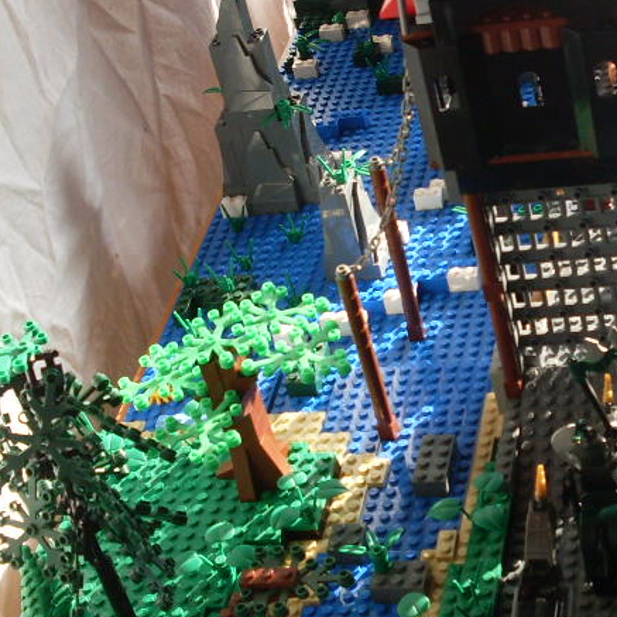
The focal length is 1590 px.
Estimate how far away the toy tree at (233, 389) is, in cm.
73.9
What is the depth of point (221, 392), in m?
0.697
